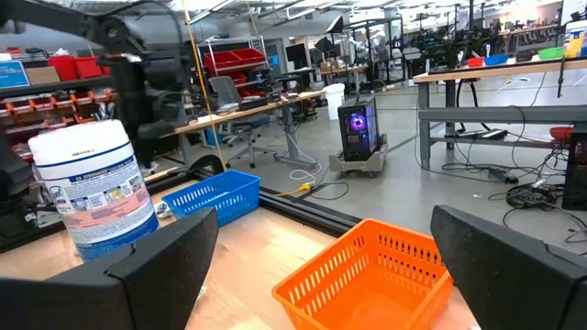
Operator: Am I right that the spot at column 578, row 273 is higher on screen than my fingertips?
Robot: no
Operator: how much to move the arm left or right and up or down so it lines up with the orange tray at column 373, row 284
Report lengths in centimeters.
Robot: 7.7 centimetres to the right, then 18.4 centimetres down
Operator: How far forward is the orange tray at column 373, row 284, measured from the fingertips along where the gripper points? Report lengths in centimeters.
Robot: 16.8 centimetres
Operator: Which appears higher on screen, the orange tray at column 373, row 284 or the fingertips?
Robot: the fingertips
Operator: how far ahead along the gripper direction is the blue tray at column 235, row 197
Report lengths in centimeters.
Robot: 37.1 centimetres
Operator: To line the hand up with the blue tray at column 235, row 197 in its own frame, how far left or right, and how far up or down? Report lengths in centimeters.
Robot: 11.6 centimetres to the left, then 17.8 centimetres down
